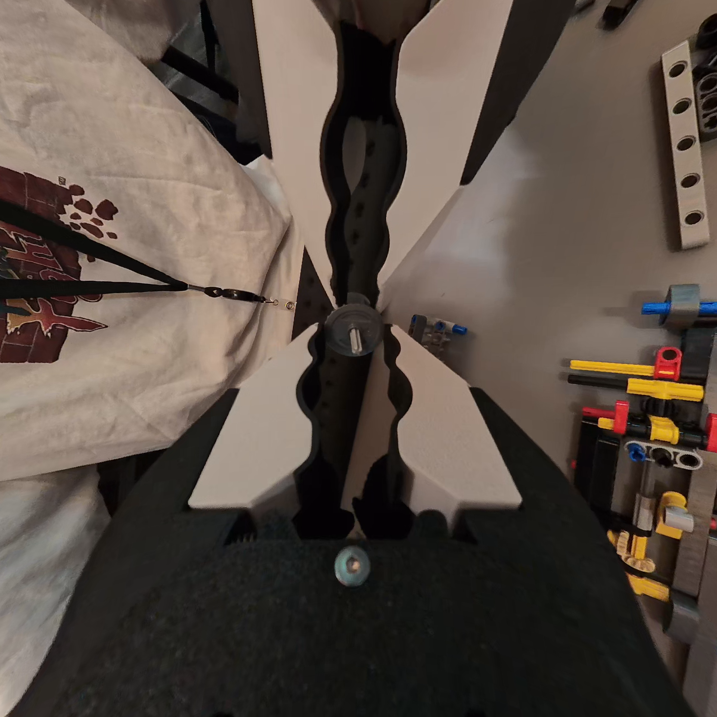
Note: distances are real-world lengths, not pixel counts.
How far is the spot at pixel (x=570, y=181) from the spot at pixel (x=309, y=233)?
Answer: Roughly 5.8 inches.
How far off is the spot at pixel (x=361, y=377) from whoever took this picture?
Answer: Roughly 10.4 inches.
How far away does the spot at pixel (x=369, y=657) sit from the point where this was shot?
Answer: Roughly 1.6 inches.
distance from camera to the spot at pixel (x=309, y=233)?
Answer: Roughly 4.7 inches.
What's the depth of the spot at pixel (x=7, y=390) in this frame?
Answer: Roughly 9.5 inches.
